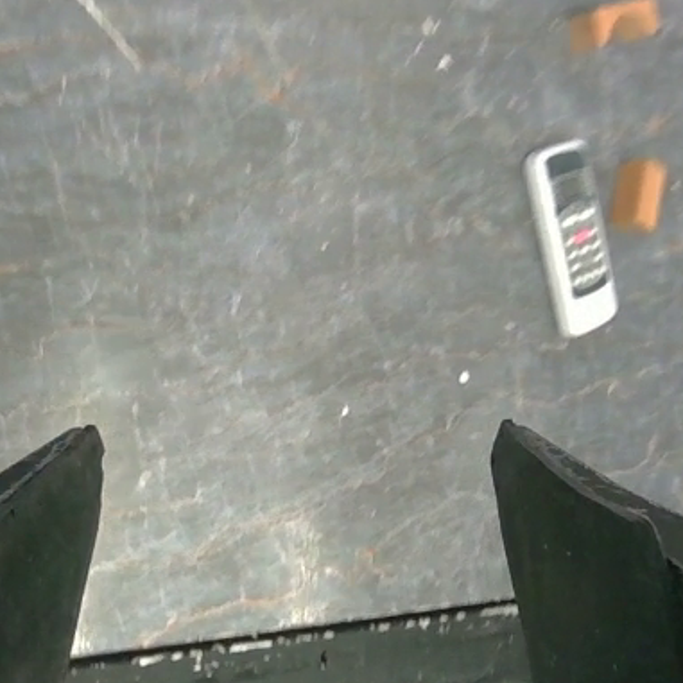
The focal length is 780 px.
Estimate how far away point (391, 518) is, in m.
0.476
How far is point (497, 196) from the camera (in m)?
0.524
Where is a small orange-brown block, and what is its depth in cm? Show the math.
Location: (642, 172)
Edges: (633, 230), (643, 161)
Size in pixels = √((643 - 633)² + (230 - 161)²) = 70 px
Real size ≈ 5.4 cm
Distance from the camera = focal length × real size / size in pixels = 780 × 5.4 / 70 = 60.2 cm
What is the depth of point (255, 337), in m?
0.422
